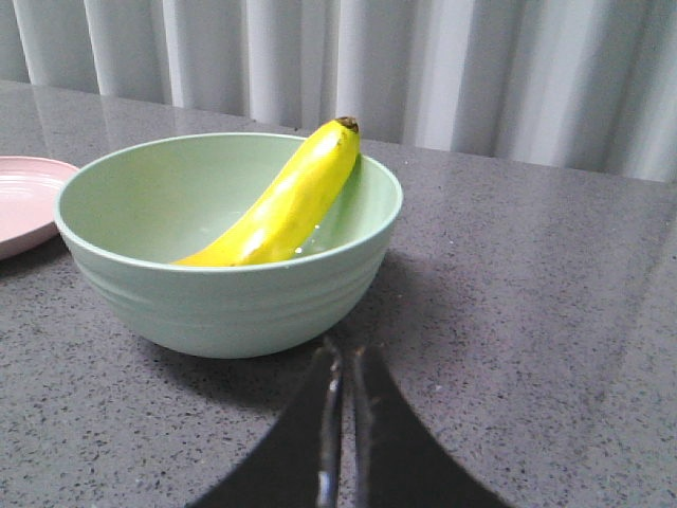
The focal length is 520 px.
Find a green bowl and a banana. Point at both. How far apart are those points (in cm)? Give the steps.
Green bowl: pixel (149, 203), depth ≈ 36.6 cm
Banana: pixel (282, 217), depth ≈ 34.0 cm
Offset across the image ≈ 9.7 cm
Depth offset = 36.6 − 34.0 = 2.6 cm
Straight-line distance = √(offset across the image² + depth offset²) = √(9.7² + 2.6²) = 10.0 cm
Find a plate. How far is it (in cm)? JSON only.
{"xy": [32, 180], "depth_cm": 50.7}
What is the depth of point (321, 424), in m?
0.08
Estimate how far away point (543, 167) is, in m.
0.64
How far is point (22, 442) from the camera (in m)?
0.26
